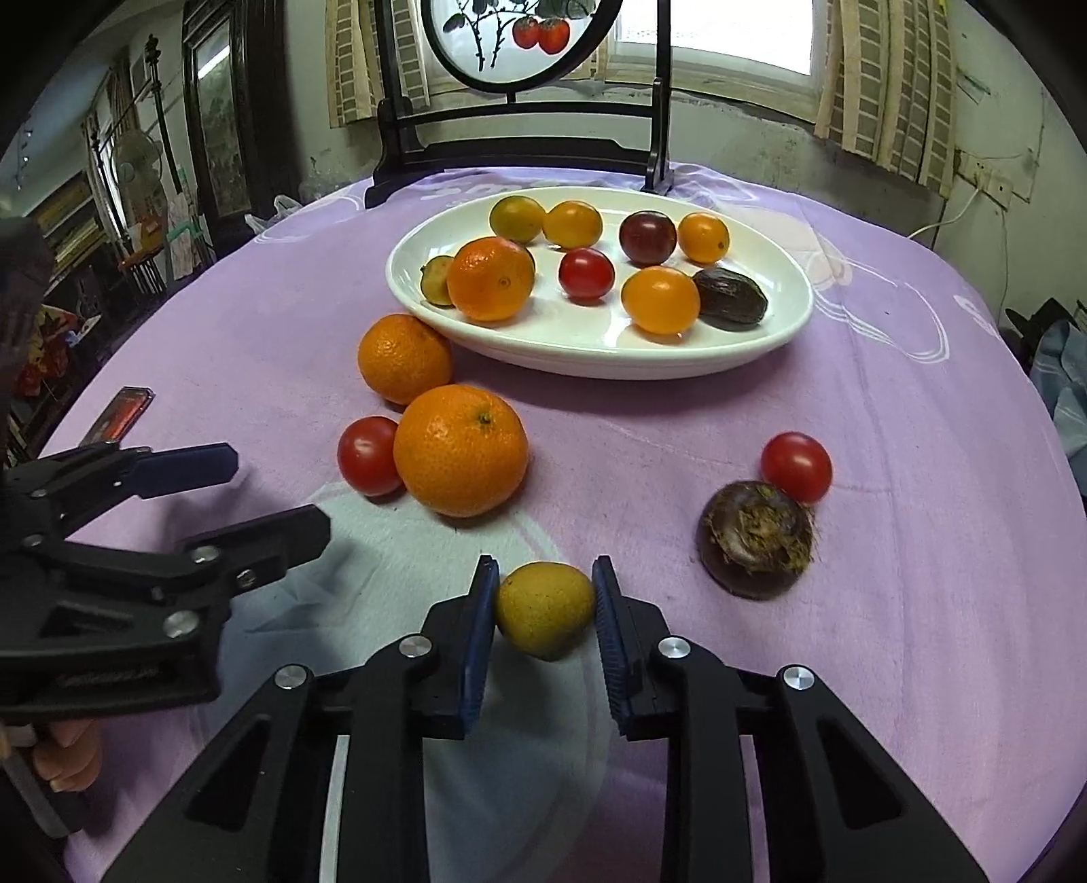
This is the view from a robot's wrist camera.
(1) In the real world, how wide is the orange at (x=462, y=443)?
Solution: It's about 4.4 cm across.
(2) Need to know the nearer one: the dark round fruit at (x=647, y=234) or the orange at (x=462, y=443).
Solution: The orange, by the look of it.
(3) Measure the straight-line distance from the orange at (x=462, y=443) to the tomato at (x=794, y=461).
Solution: It's about 11.5 cm.
